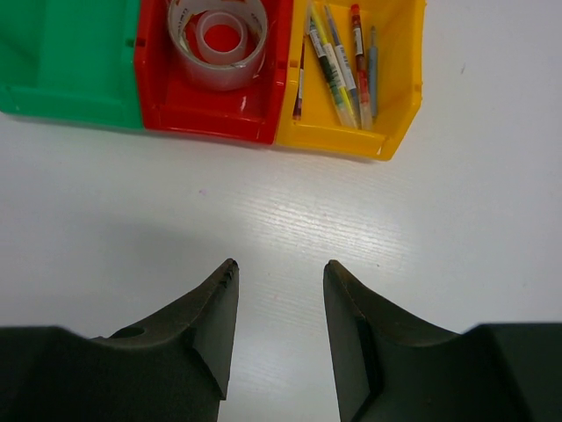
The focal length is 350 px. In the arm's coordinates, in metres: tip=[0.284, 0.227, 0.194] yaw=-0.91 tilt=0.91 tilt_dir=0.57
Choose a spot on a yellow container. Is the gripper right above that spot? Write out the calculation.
Yellow container: pixel (397, 19)
Going straight down, the gripper lands at: (257, 249)
Offset right in the picture ≈ 0.134 m
Offset up in the picture ≈ 0.223 m
Picture right, in the arm's axes = (cos(yaw), sin(yaw)) = (cos(-0.91), sin(-0.91)) = (0.614, -0.790)
Picture up, in the arm's axes = (-sin(yaw), cos(yaw)) = (0.790, 0.614)
Move = offset right × picture right + offset up × picture up = 0.134 × (0.614, -0.790) + 0.223 × (0.790, 0.614) = (0.258, 0.031) m
Goal = tip + move = (0.284, 0.227) + (0.258, 0.031) = (0.542, 0.258) m
Length of the move = √(0.258² + 0.031²) = 0.260 m
Lined up (within 0.02 m)? 0.260 ≥ 0.02, so no
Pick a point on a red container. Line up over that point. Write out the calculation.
Red container: pixel (226, 116)
Going straight down, the gripper lands at: (257, 249)
Offset right in the picture ≈ -0.029 m
Offset up in the picture ≈ 0.118 m
Picture right, in the arm's axes = (cos(yaw), sin(yaw)) = (cos(-0.91), sin(-0.91)) = (0.614, -0.790)
Picture up, in the arm's axes = (-sin(yaw), cos(yaw)) = (0.790, 0.614)
Move = offset right × picture right + offset up × picture up = -0.029 × (0.614, -0.790) + 0.118 × (0.790, 0.614) = (0.075, 0.095) m
Goal = tip + move = (0.284, 0.227) + (0.075, 0.095) = (0.359, 0.322) m
Length of the move = √(0.075² + 0.095²) = 0.121 m
Lined up already (within 0.02 m)? 0.121 ≥ 0.02, so no
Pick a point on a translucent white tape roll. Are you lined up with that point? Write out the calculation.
Translucent white tape roll: pixel (237, 75)
Going straight down, the gripper lands at: (257, 249)
Offset right in the picture ≈ -0.021 m
Offset up in the picture ≈ 0.154 m
Picture right, in the arm's axes = (cos(yaw), sin(yaw)) = (cos(-0.91), sin(-0.91)) = (0.614, -0.790)
Picture up, in the arm's axes = (-sin(yaw), cos(yaw)) = (0.790, 0.614)
Move = offset right × picture right + offset up × picture up = -0.021 × (0.614, -0.790) + 0.154 × (0.790, 0.614) = (0.109, 0.111) m
Goal = tip + move = (0.284, 0.227) + (0.109, 0.111) = (0.393, 0.338) m
Length of the move = √(0.109² + 0.111²) = 0.156 m
Lined up (within 0.02 m)? 0.156 ≥ 0.02, so no
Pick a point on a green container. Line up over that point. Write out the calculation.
Green container: pixel (67, 50)
Going straight down, the gripper lands at: (257, 249)
Offset right in the picture ≈ -0.183 m
Offset up in the picture ≈ 0.192 m
Picture right, in the arm's axes = (cos(yaw), sin(yaw)) = (cos(-0.91), sin(-0.91)) = (0.614, -0.790)
Picture up, in the arm's axes = (-sin(yaw), cos(yaw)) = (0.790, 0.614)
Move = offset right × picture right + offset up × picture up = -0.183 × (0.614, -0.790) + 0.192 × (0.790, 0.614) = (0.039, 0.262) m
Goal = tip + move = (0.284, 0.227) + (0.039, 0.262) = (0.323, 0.489) m
Length of the move = √(0.039² + 0.262²) = 0.265 m
Lined up already (within 0.02 m)? 0.265 ≥ 0.02, so no
